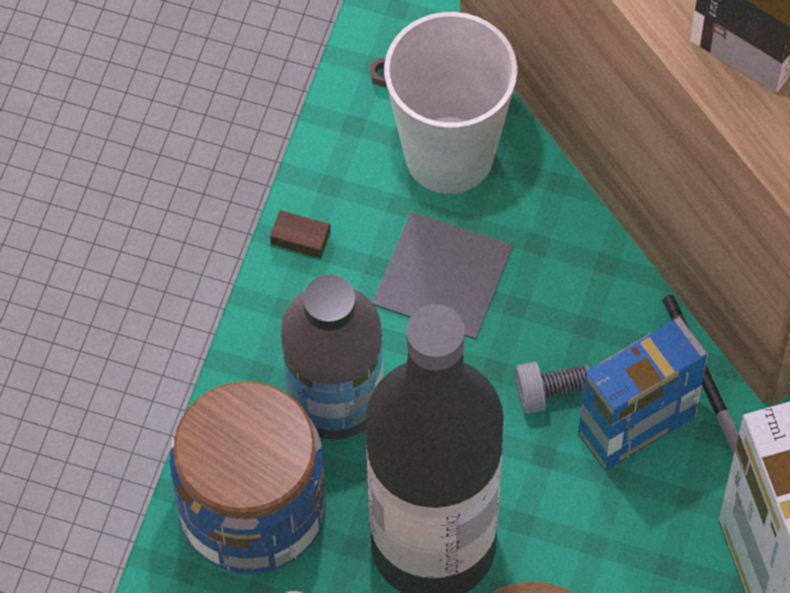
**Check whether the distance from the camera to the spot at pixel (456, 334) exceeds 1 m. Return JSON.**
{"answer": true}

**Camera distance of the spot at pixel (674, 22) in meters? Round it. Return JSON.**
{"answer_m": 1.8}

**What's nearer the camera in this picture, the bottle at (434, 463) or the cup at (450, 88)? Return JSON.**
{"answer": "bottle"}

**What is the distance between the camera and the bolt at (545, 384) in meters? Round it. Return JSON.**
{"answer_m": 1.9}

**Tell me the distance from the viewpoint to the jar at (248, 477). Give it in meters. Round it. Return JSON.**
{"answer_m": 1.8}

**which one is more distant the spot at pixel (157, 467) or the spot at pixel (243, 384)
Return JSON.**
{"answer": "spot at pixel (157, 467)"}

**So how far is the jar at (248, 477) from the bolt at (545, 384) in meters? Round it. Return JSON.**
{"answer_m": 0.2}

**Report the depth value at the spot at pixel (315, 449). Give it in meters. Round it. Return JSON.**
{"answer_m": 1.8}

